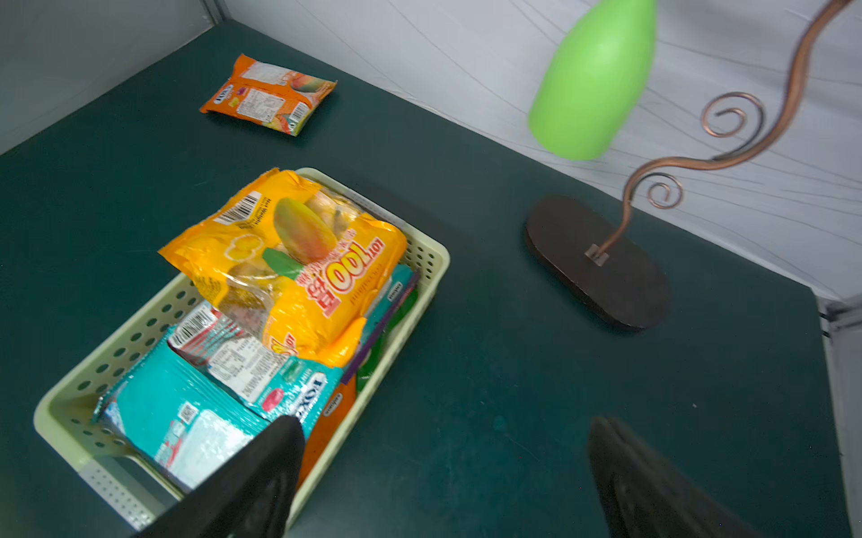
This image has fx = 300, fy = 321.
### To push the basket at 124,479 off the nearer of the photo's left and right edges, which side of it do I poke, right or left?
Right.

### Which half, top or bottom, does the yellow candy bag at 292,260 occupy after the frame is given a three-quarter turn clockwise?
Bottom.

